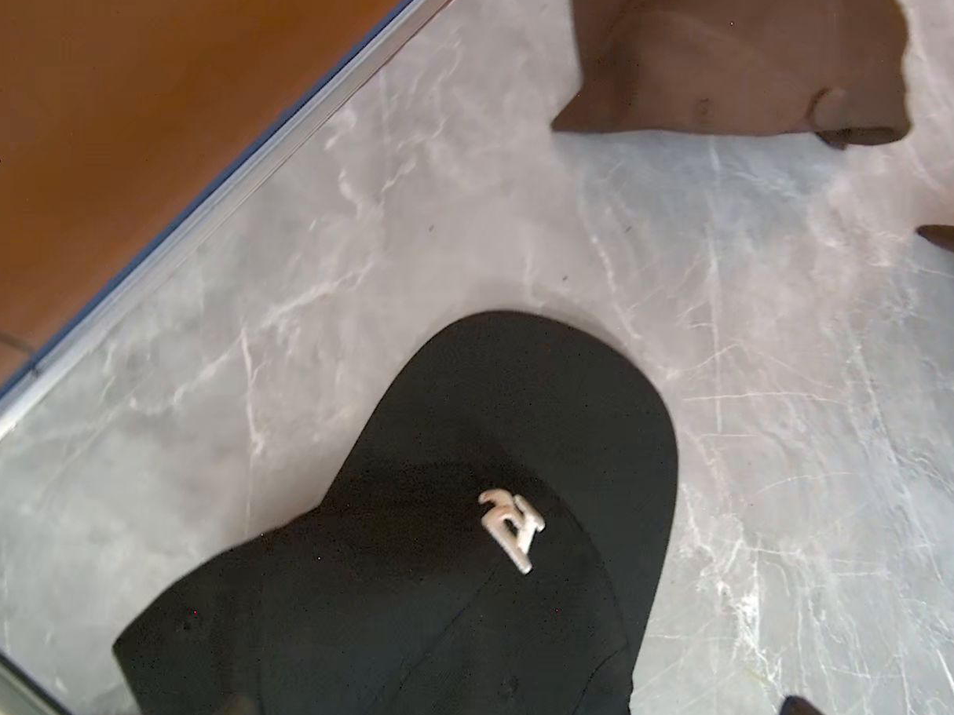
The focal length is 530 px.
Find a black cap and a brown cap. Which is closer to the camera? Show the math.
Black cap: pixel (425, 628), depth ≈ 16.9 cm
Brown cap: pixel (713, 49), depth ≈ 23.6 cm
Depths: 16.9 < 23.6
Closer to the camera: black cap
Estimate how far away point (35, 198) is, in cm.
23.8
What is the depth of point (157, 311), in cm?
26.4
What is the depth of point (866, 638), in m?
0.285
